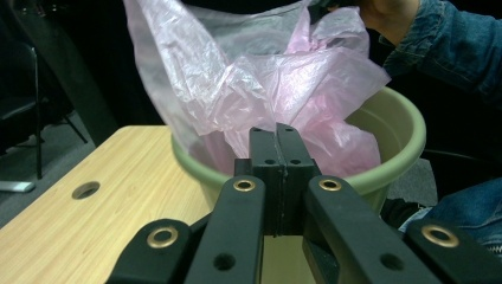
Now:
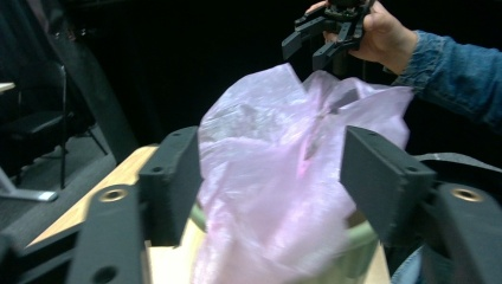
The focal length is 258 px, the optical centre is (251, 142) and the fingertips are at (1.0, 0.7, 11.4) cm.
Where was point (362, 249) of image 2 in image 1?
[377, 192]
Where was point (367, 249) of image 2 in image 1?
[382, 192]
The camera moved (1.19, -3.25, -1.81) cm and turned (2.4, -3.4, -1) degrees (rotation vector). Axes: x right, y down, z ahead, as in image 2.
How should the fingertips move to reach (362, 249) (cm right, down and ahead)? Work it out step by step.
Match in image 1: (377, 192)
Lens distortion: small
Without the rotation = (377, 192) rotated by (-2.4, 3.4, 1) degrees = (397, 208)
Shift in y = 208 - 249 = -41 px
Pixels from centre = 208 - 142 = 66 px
Depth = (focal length * move down - pixels from centre * move ahead) / shift = (258 * (-3.25) - 66 * (-1.81)) / (-41) = (-838.5 - (-119.46)) / (-41) = -719.04 / (-41) = 17.5 cm
Right of the camera = (x - centre x) * depth / focal length = (362 - 251) * 17.5 / 258 = 7.5 cm
Down from the camera = (y - centre y) * depth / focal length = (249 - 142) * 17.5 / 258 = 7.3 cm
Offset = (right, down, depth) - fingertips = (7.5, 7.3, 17.5) - (1.0, 0.7, 11.4) = (6.5, 6.6, 6.1) cm
Between the fingers? no
